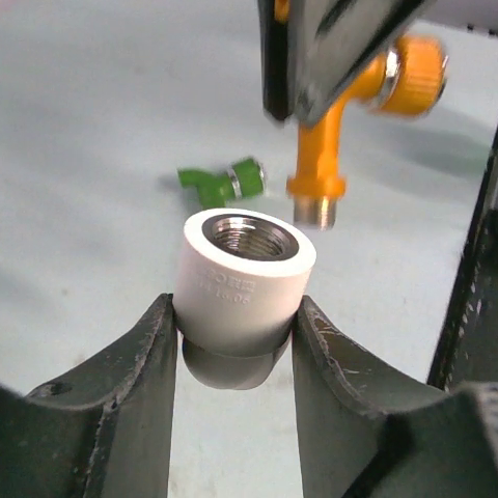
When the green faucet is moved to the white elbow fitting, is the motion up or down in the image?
Down.
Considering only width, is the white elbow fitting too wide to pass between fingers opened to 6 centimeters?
No.
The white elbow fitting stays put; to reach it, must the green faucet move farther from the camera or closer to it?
Closer.
